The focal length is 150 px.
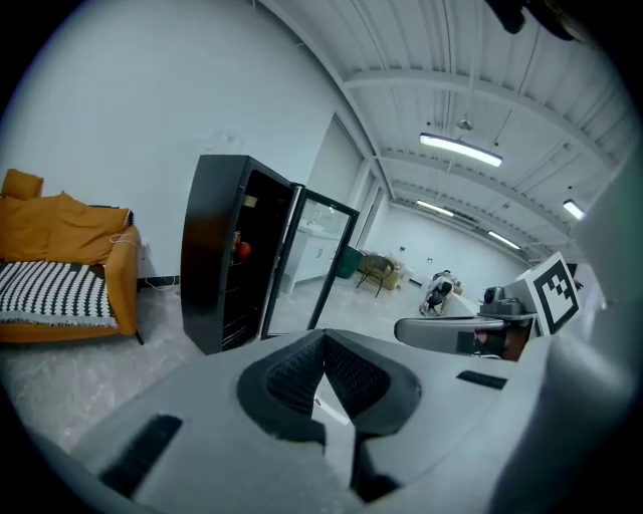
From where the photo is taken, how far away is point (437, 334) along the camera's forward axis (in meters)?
0.105

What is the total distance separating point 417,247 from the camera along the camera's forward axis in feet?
16.401

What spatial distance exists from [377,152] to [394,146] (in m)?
0.385

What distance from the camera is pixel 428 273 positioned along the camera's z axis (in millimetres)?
4857

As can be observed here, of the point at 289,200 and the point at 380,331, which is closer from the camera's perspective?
the point at 289,200

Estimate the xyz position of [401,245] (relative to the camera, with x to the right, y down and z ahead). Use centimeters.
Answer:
(301.3, -37.8, 522.3)

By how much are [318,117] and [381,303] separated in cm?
292.8

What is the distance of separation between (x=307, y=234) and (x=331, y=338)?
30.19 inches

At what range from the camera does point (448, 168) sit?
2067 mm

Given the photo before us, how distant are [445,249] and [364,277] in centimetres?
396.7

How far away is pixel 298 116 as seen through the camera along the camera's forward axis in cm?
129.2

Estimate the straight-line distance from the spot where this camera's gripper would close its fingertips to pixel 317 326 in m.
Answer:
1.397

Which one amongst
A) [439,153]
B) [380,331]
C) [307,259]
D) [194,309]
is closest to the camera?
[194,309]

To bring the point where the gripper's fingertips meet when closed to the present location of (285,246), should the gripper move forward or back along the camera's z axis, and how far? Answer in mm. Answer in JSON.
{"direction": "forward", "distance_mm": 677}

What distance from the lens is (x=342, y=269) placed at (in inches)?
114.69

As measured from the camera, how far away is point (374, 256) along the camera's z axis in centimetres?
294.3

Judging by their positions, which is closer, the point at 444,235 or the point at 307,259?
the point at 307,259

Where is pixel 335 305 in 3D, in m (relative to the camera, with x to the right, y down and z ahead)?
(0.188, 0.635, 1.853)

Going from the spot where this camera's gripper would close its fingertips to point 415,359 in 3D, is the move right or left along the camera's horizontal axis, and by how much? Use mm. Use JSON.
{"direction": "right", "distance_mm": 34}

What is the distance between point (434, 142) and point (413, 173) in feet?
6.727

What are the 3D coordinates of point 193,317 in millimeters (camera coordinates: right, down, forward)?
(-666, 328, 627)

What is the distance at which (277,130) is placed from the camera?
1.193 metres

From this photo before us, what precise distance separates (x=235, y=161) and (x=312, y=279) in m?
0.799

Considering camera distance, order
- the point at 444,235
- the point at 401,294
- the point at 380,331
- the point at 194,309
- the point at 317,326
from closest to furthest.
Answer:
the point at 194,309 → the point at 317,326 → the point at 380,331 → the point at 401,294 → the point at 444,235

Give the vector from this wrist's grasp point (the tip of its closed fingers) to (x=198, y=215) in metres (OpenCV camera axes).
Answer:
(-0.506, -0.219, 0.403)

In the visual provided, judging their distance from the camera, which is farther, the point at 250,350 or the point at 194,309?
the point at 194,309

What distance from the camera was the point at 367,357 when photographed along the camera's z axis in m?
0.064
